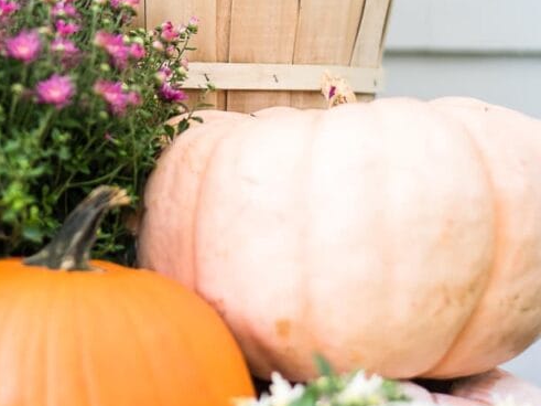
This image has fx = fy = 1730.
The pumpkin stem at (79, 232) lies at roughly 1.244 metres from the camera.
